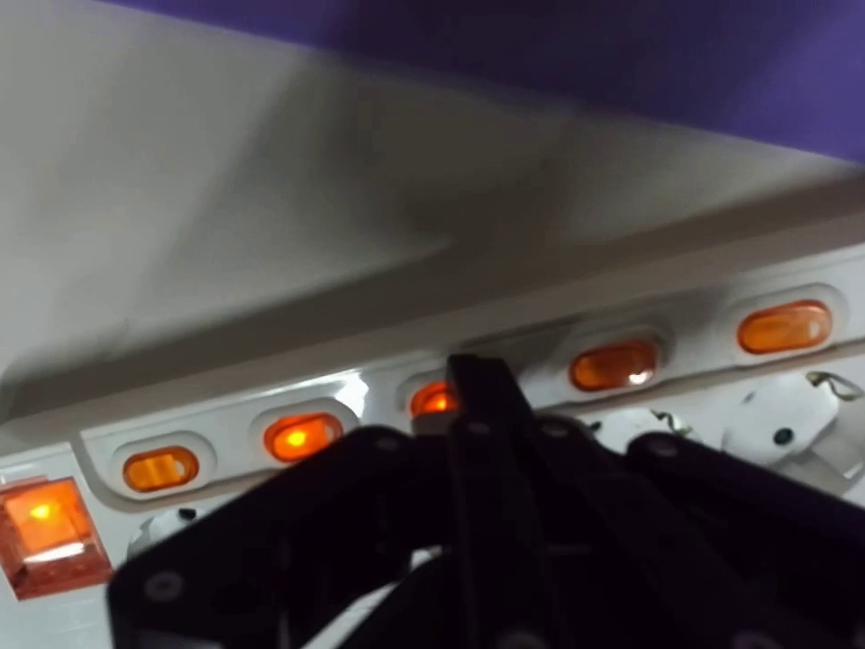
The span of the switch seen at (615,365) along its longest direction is 2.3 centimetres.
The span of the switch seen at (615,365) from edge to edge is 1.2 centimetres.
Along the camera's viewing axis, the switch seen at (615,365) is 16.9 centimetres out.
